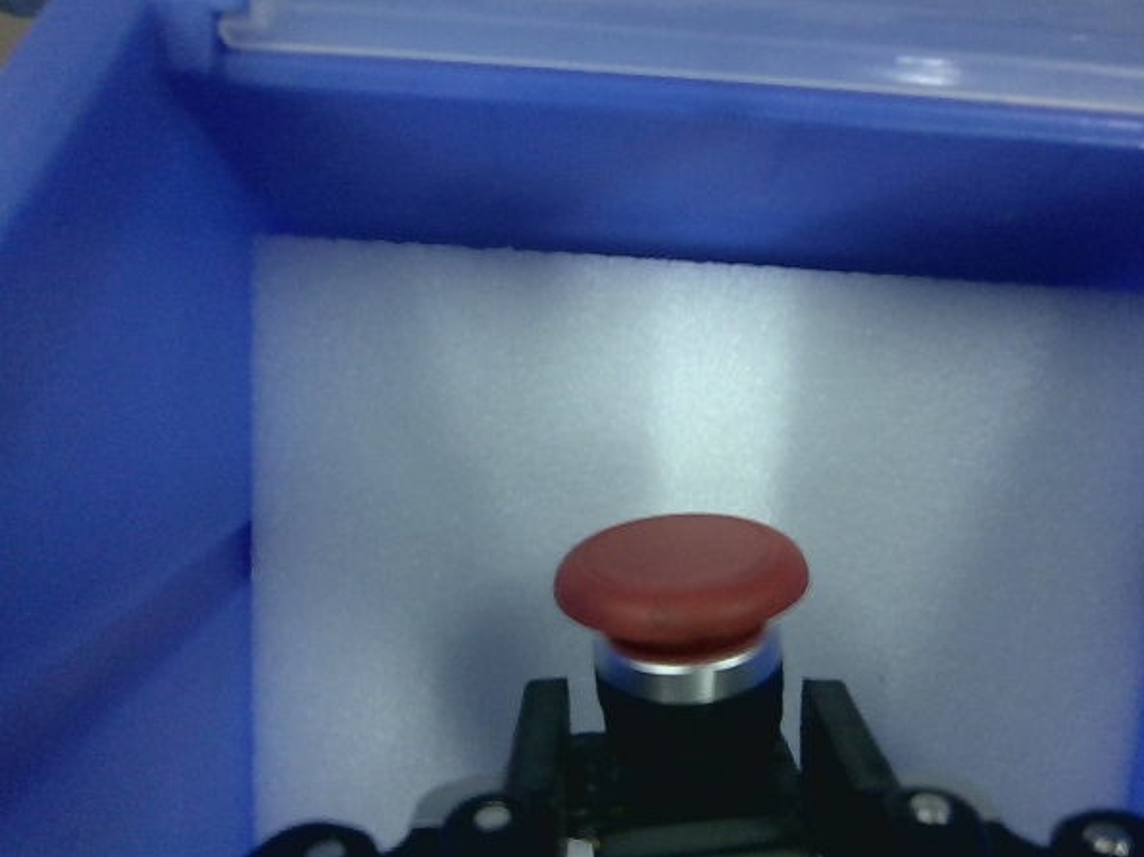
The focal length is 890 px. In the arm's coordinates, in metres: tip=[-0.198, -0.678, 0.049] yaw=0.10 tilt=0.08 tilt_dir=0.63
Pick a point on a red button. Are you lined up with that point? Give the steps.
Red button: at (681, 587)
Going straight down, the gripper lands at: (684, 734)
Offset right in the picture ≈ -0.003 m
Offset up in the picture ≈ 0.031 m
Picture right, in the arm's axes = (cos(yaw), sin(yaw)) = (cos(0.10), sin(0.10)) = (0.995, 0.100)
Picture up, in the arm's axes = (-sin(yaw), cos(yaw)) = (-0.100, 0.995)
Move = offset right * picture right + offset up * picture up = -0.003 * (0.995, 0.100) + 0.031 * (-0.100, 0.995) = (-0.006, 0.031) m
Goal = tip + move = (-0.198, -0.678) + (-0.006, 0.031) = (-0.204, -0.647) m
Length of the move = sqrt((-0.006)^2 + 0.031^2) = 0.032 m
Lined up (within 0.02 m)? 0.032 >= 0.02, so no
